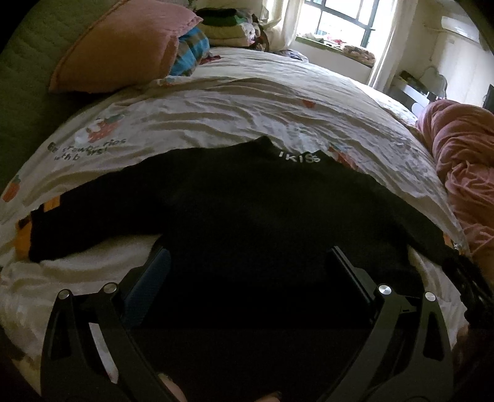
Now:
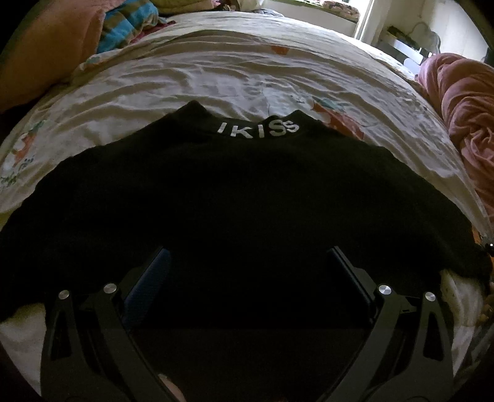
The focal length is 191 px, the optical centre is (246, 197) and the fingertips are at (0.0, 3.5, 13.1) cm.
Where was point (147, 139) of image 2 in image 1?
[239, 152]
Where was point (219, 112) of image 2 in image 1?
[276, 145]
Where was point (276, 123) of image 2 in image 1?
[309, 156]
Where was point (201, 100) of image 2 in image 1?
[264, 136]
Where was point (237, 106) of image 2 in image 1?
[285, 143]
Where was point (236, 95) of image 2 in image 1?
[283, 135]
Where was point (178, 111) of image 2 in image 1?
[257, 140]
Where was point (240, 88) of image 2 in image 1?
[285, 131]
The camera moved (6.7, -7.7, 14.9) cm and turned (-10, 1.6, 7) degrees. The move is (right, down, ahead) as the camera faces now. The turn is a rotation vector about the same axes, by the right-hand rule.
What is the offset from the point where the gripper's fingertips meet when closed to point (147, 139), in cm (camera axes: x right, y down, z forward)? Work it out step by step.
In image 1: (239, 152)
Lens distortion: too large to triangulate
Depth: about 17.0 cm
Right of the camera: about -10.2 cm
Down from the camera: about -5.9 cm
Offset = (right, down, depth) - fingertips = (-10.2, -5.9, 17.0) - (0.0, 3.5, 13.1) = (-10.2, -9.4, 3.9) cm
Would the fingertips close on that exact spot? no
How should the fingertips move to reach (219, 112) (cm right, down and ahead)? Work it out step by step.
In image 1: (276, 145)
Lens distortion: too large to triangulate
Depth: about 21.2 cm
Right of the camera: about -3.3 cm
Down from the camera: about -10.1 cm
Offset = (right, down, depth) - fingertips = (-3.3, -10.1, 21.2) - (0.0, 3.5, 13.1) = (-3.3, -13.6, 8.1) cm
Would the fingertips close on that exact spot? no
